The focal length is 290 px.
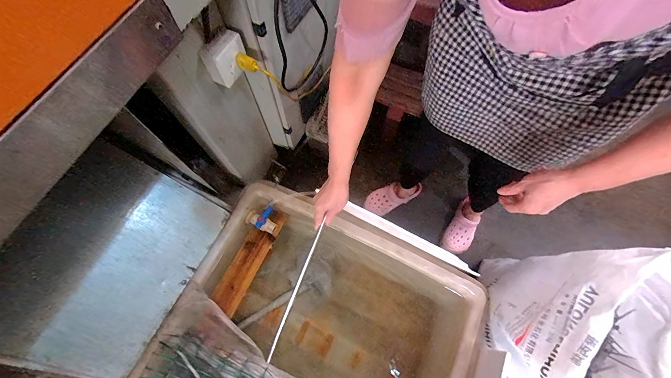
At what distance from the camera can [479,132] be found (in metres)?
0.647

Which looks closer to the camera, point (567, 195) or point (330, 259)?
point (567, 195)

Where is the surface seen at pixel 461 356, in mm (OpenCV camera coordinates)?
(333, 443, 758)

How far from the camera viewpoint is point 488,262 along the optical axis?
1.007 meters

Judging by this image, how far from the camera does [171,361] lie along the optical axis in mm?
760

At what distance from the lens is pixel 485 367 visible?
0.783 m

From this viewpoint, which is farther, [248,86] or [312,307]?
[312,307]

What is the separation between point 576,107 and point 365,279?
78.9cm

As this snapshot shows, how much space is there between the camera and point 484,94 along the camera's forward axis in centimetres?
57.0

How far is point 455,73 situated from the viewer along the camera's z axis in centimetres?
57.1

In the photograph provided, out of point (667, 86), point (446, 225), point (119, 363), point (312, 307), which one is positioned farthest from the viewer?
point (446, 225)

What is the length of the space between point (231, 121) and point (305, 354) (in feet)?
2.438

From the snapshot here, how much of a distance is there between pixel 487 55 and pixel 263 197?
2.298 ft

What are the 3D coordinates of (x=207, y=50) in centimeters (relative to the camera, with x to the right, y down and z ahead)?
(-26.4, -28.6, 59.1)

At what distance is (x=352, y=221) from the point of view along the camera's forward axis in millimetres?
850

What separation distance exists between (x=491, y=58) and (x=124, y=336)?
3.357 feet

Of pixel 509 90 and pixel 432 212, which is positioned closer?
pixel 509 90

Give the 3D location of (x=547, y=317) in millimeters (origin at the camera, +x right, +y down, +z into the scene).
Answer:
(471, 284, 637)

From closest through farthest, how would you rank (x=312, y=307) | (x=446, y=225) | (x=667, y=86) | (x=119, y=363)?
(x=667, y=86) → (x=119, y=363) → (x=312, y=307) → (x=446, y=225)

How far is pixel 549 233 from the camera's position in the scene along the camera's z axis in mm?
1133

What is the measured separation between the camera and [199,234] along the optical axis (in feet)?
2.754

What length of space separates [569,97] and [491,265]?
671 mm

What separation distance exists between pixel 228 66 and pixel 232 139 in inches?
10.96
